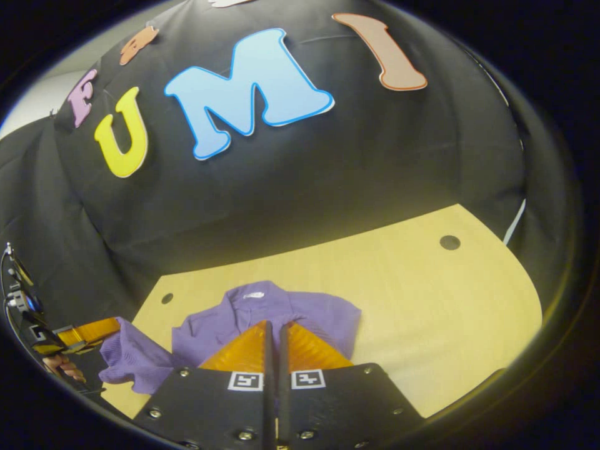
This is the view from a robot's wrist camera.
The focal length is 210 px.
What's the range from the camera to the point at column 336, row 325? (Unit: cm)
~31 cm.
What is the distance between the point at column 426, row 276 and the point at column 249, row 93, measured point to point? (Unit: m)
~0.58 m.
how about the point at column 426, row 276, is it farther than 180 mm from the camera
Yes.
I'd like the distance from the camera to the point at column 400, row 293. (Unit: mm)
~354 mm.
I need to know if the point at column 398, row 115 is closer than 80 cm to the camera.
Yes.
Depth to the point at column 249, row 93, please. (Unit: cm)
~33 cm.
